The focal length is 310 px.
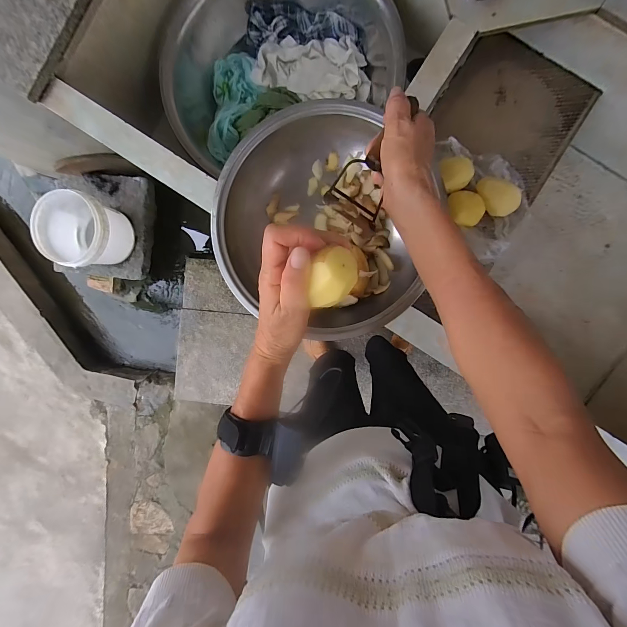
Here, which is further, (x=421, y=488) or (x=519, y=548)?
(x=421, y=488)

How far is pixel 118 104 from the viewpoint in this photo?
0.520 meters

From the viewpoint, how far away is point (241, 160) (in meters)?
0.370

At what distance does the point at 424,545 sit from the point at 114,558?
1756 mm

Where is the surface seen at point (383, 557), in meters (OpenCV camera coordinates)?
(0.049, 0.170, 0.214)

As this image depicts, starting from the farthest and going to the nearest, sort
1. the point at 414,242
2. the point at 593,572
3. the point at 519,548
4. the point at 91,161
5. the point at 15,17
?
the point at 91,161 > the point at 15,17 > the point at 414,242 > the point at 519,548 > the point at 593,572

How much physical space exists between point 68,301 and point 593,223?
1887mm

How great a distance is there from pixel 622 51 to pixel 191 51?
656 mm

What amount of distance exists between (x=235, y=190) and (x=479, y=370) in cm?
33.5

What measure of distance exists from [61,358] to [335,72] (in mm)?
1486

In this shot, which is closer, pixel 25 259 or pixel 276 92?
pixel 276 92

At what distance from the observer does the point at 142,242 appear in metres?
1.179

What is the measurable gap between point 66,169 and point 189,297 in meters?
0.610

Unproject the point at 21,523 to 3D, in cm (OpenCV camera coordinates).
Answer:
(-138.8, 99.5, 145.2)

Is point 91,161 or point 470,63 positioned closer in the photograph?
point 470,63

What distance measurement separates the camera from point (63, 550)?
139.3 centimetres

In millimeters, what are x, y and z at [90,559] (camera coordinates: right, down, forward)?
(-1028, 1134, 1411)

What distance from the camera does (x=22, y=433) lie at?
1.378 m

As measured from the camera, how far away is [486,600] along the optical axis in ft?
0.536

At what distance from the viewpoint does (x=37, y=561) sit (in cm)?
139.2

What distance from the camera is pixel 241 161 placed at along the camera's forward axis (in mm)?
370

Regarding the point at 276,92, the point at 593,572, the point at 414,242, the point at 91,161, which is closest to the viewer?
the point at 593,572

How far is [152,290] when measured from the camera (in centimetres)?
130.6
